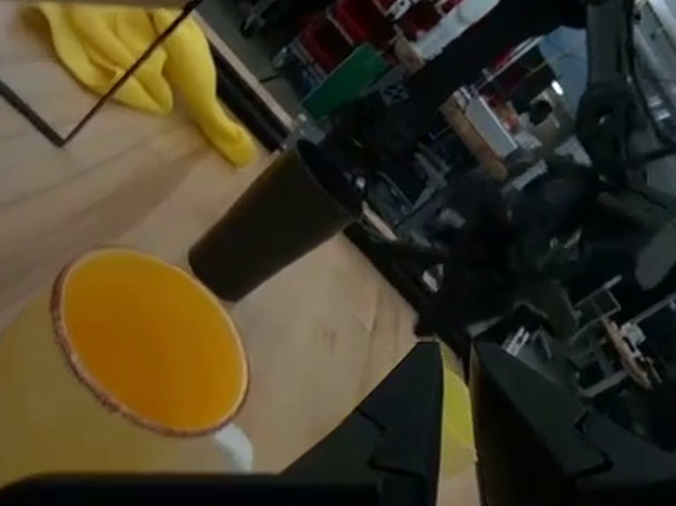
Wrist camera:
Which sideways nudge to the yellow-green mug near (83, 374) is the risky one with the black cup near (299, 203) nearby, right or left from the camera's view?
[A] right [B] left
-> A
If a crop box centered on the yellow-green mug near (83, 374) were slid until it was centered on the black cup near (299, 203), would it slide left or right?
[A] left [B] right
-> B
